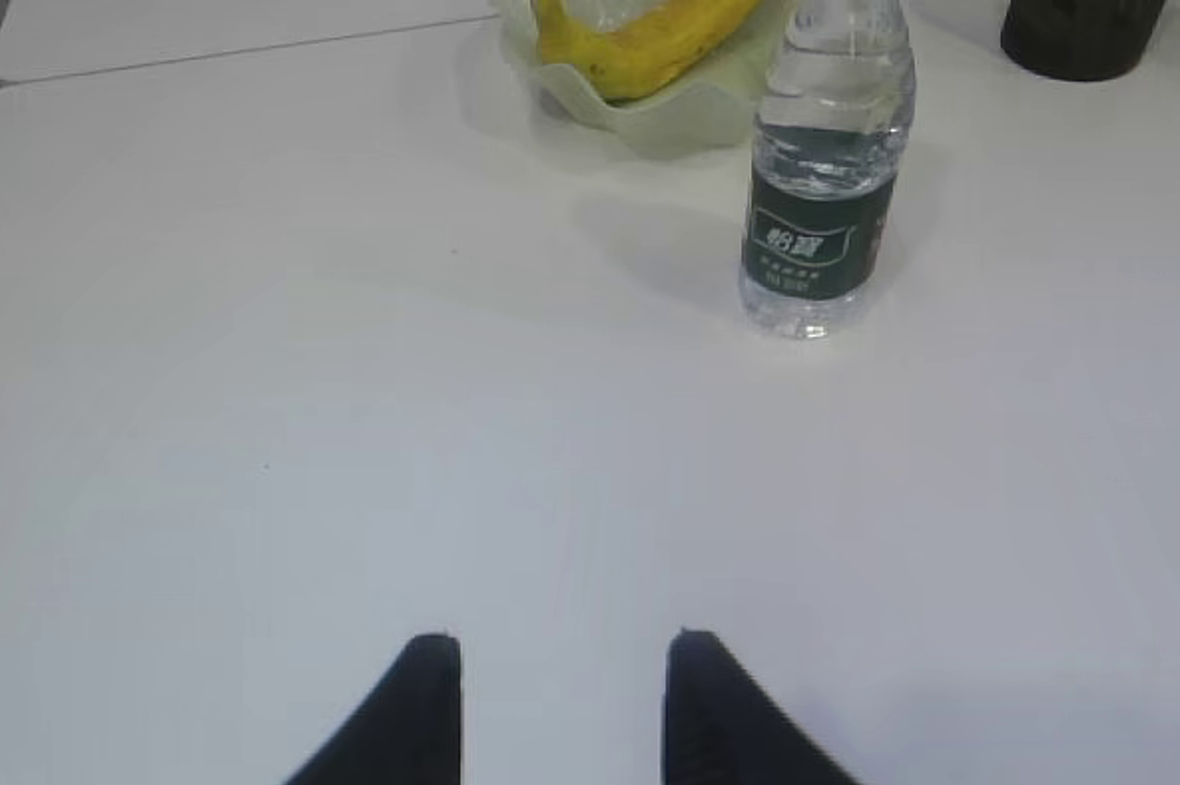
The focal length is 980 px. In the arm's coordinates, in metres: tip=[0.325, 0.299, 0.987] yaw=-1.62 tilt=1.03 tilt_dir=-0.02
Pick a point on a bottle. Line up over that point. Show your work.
Bottle: at (836, 110)
Going straight down, the gripper lands: below the image
Error right in the image ≈ 0.099 m
Error up in the image ≈ 0.279 m
Image right, in the arm's axes = (cos(yaw), sin(yaw)) = (cos(-1.62), sin(-1.62)) = (-0.049, -0.999)
Image up, in the arm's axes = (-sin(yaw), cos(yaw)) = (0.999, -0.049)
Move = error right × image right + error up × image up = 0.099 × (-0.049, -0.999) + 0.279 × (0.999, -0.049) = (0.274, -0.113) m
Goal = tip + move = (0.325, 0.299) + (0.274, -0.113) = (0.599, 0.186) m
Distance to move = √(0.274² + (-0.113)²) = 0.296 m
Lined up to begin with (within 0.02 m)? 0.296 ≥ 0.02, so no
